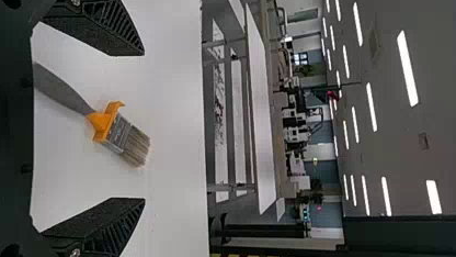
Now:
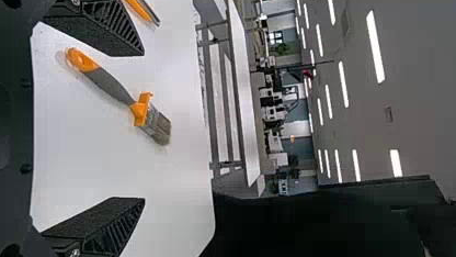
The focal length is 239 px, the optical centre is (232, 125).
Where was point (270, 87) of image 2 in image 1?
[293, 107]
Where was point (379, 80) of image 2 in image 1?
[412, 104]
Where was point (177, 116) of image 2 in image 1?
[164, 132]
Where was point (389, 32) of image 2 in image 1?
[423, 53]
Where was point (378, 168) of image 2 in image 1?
[413, 200]
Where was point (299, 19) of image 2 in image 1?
[325, 40]
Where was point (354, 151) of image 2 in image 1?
[383, 178]
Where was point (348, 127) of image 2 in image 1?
[376, 153]
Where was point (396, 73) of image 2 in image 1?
[431, 96]
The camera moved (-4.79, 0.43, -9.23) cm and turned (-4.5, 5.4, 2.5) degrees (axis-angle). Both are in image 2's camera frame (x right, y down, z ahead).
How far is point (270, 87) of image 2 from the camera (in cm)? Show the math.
Same point in image 1: (293, 107)
Lens distortion: small
Without the rotation = (293, 107) rotated by (4.5, -5.4, -2.5) degrees = (269, 86)
Parallax in x = 269 − 270 = -1 px, too small to triangulate
Depth ≈ 956.5 cm
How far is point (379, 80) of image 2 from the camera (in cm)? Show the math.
Same point in image 1: (412, 104)
Lens distortion: small
Without the rotation = (412, 104) rotated by (4.5, -5.4, -2.5) degrees = (379, 80)
Parallax in x = 379 − 379 = 0 px, too small to triangulate
Depth ≈ 411.6 cm
